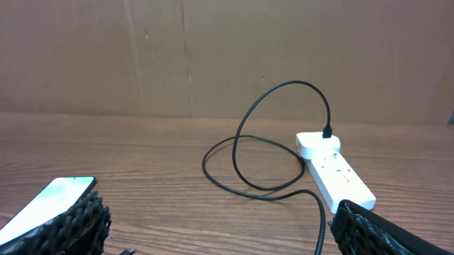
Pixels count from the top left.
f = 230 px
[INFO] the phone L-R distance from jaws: left: 10.2 in
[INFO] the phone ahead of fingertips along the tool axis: 8.7 in
